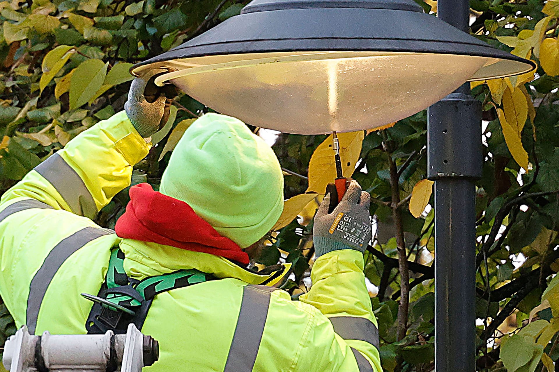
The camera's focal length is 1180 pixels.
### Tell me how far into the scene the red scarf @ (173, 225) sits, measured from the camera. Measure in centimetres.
Approximately 198.3 centimetres.

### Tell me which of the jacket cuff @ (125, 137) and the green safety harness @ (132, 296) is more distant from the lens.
Looks like the jacket cuff.

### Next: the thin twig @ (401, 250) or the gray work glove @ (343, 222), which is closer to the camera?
The gray work glove, I think.

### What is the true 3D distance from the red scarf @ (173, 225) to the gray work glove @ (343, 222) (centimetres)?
They're about 38.3 centimetres apart.

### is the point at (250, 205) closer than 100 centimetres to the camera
no

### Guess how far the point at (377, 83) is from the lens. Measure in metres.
Estimated at 1.936 metres.

